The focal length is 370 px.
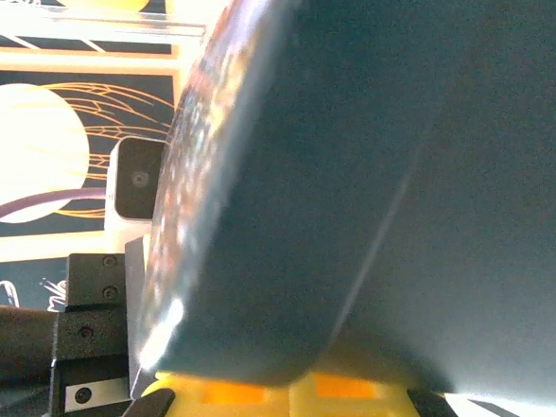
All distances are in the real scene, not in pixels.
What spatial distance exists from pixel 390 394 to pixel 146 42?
82.4 cm

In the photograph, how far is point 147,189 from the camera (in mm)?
185

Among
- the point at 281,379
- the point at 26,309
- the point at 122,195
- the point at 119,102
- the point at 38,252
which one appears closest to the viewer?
the point at 281,379

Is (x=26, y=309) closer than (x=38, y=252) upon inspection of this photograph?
Yes

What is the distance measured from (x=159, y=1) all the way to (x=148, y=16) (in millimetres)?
47

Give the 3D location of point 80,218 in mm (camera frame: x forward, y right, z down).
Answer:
(688, -364, 19)

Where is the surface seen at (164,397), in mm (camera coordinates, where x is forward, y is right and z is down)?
(61, -19, 31)

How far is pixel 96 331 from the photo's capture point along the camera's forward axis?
0.153 meters

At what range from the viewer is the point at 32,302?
0.654 metres

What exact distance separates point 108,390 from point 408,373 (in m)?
0.133

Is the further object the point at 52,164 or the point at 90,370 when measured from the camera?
the point at 52,164

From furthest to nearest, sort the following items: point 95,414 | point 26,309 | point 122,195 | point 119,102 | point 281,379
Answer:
point 119,102
point 26,309
point 122,195
point 95,414
point 281,379

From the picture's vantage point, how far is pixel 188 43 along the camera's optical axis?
77.1 centimetres

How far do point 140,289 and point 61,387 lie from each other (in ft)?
0.181

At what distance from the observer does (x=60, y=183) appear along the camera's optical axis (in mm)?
688

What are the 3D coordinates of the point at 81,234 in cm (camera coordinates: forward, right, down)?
(68.5, -36.1, 4.9)

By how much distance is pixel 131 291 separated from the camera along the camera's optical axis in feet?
0.456

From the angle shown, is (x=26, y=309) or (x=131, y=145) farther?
(x=26, y=309)

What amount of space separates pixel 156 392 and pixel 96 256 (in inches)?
4.66

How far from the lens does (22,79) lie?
0.690m

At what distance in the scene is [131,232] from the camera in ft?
0.602

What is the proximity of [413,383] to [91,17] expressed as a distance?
0.843 m

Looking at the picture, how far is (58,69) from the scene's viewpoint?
707mm
